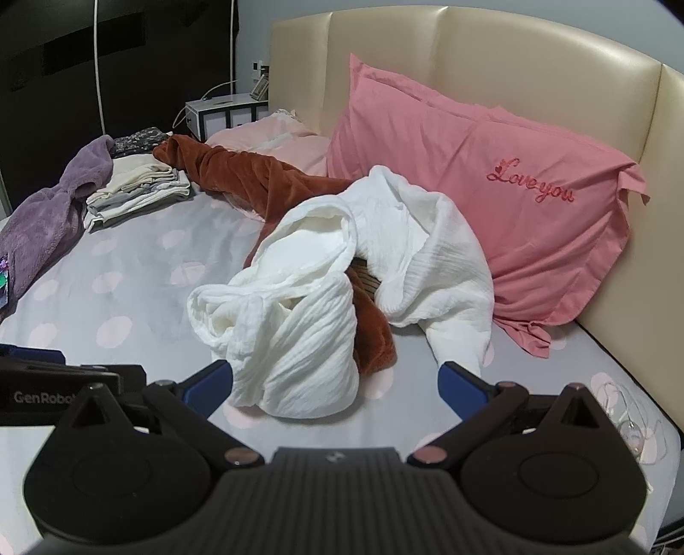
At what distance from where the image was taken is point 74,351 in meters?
0.38

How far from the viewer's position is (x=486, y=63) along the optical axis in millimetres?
473

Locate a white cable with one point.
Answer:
(629, 422)

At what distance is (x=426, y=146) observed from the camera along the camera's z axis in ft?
1.87

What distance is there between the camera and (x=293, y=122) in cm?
106.7

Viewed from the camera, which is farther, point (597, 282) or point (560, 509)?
point (597, 282)

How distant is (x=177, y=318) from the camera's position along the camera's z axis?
18.29 inches

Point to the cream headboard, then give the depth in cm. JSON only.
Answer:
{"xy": [513, 68], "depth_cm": 43.1}

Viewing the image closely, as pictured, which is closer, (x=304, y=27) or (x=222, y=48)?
(x=304, y=27)

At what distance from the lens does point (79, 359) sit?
369 millimetres

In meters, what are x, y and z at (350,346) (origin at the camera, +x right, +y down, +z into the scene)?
(0.011, 0.064, 0.313)

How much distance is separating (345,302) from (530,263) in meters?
0.32

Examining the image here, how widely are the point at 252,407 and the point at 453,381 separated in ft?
1.05

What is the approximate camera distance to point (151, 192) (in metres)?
0.71

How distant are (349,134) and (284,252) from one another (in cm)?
48.1

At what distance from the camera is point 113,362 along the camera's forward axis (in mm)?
382

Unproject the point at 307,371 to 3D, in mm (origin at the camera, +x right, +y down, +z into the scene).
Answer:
(-32, 88, 305)

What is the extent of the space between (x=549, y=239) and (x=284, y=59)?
123.6cm

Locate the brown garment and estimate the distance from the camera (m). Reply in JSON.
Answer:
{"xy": [240, 170], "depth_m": 0.682}

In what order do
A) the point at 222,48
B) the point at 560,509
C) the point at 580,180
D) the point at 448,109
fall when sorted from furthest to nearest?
1. the point at 222,48
2. the point at 448,109
3. the point at 580,180
4. the point at 560,509
